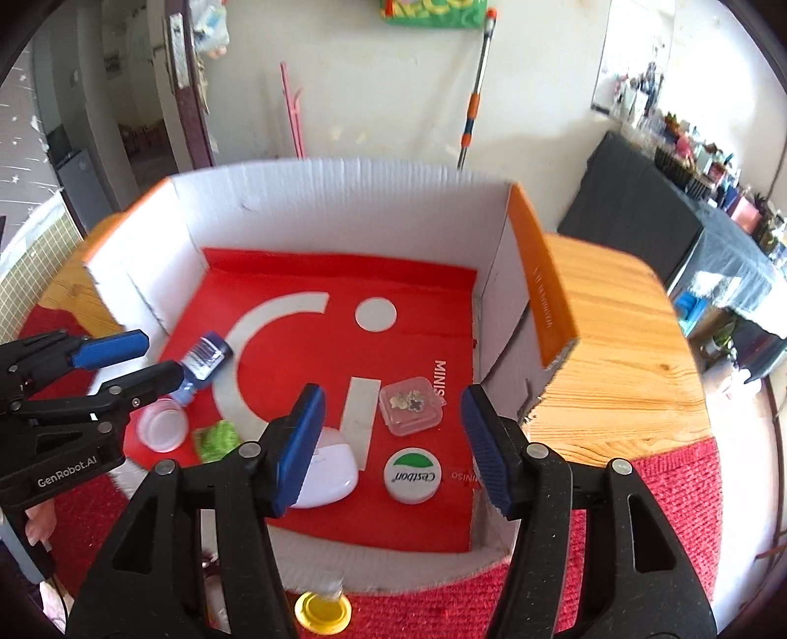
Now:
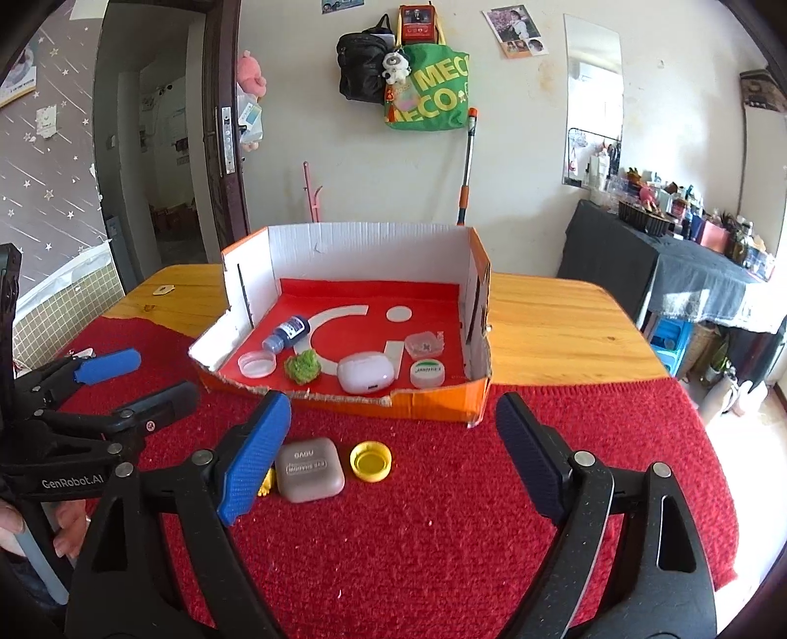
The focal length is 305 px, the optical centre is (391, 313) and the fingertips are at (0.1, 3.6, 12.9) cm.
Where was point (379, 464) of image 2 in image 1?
[335, 610]
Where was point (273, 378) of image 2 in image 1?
[181, 452]
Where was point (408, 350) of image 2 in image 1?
[384, 412]
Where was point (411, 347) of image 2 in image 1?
[390, 403]
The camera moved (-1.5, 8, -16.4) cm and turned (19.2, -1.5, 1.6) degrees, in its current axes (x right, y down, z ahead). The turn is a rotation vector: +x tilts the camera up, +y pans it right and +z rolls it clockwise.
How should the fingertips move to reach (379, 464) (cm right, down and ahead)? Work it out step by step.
In image 1: (335, 610)
Lens distortion: too large to triangulate
Estimated depth ≈ 21.0 cm
Right of the camera ≈ -0.9 cm
Down from the camera ≈ 11.4 cm
From the fingertips = (right, down, depth) - fingertips = (-0.9, 11.4, 21.0) - (0.1, 3.6, 12.9) = (-1.0, 7.8, 8.1) cm
Between the fingers? no
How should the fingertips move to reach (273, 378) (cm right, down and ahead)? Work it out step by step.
In image 1: (181, 452)
Lens distortion: too large to triangulate
Estimated depth ≈ 28.6 cm
Right of the camera ≈ -11.8 cm
Down from the camera ≈ 6.5 cm
From the fingertips = (right, down, depth) - fingertips = (-11.8, 6.5, 28.6) - (0.1, 3.6, 12.9) = (-11.9, 2.9, 15.7) cm
Between the fingers? no
